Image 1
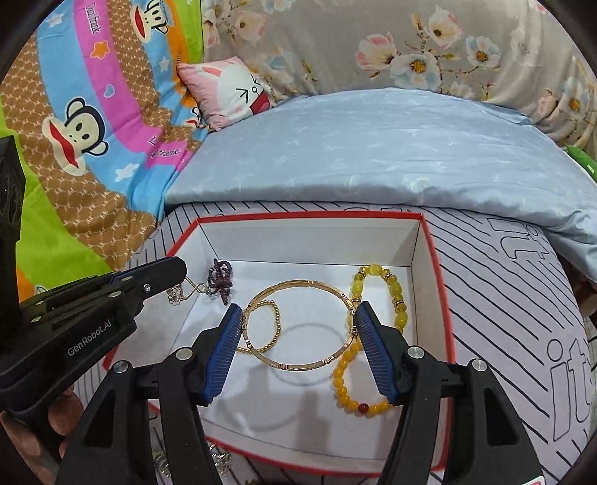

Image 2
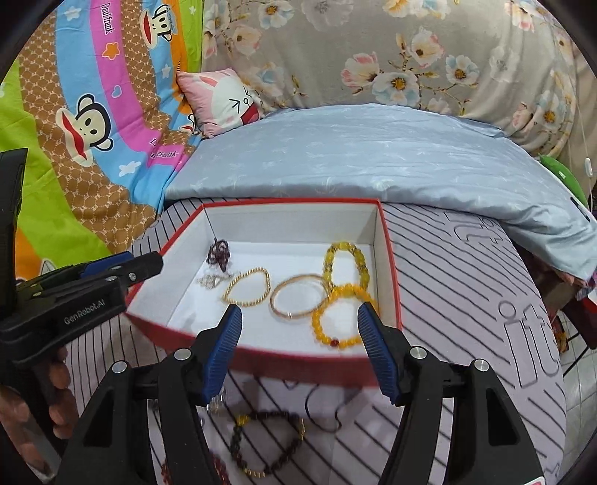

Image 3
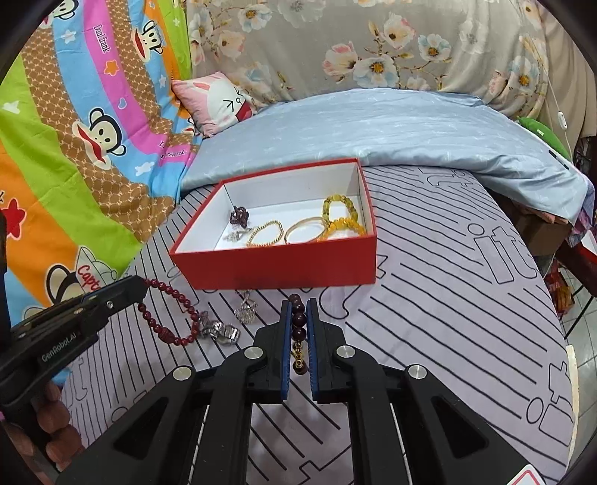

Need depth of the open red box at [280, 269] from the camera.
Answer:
About 23.0 cm from the camera.
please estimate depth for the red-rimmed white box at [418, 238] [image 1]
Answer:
About 18.3 cm from the camera.
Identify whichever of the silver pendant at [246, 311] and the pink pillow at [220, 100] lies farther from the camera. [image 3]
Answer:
The farther one is the pink pillow.
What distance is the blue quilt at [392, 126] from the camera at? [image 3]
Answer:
Estimated at 51.4 cm.
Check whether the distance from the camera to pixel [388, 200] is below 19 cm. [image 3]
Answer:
No
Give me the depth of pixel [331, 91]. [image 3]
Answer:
The camera is 96.5 cm from pixel [331, 91].
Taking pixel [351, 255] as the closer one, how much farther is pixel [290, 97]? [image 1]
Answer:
Looks like 68.3 cm.
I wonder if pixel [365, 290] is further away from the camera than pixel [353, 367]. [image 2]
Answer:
Yes
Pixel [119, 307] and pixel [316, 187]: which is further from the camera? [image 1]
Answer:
Pixel [316, 187] is the more distant one.
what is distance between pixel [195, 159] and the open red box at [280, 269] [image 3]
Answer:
About 60.8 cm apart.
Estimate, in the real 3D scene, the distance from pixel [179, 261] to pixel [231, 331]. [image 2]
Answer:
Approximately 18.5 cm.
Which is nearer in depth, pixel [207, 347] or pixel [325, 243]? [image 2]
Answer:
Pixel [207, 347].
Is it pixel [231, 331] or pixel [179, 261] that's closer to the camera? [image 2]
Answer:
It's pixel [231, 331].
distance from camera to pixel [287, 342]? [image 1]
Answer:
Depth: 18.2 cm.
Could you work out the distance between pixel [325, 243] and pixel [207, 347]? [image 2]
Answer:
Around 22.9 cm, point to point.
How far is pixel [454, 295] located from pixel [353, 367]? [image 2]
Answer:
Estimated: 15.6 cm.
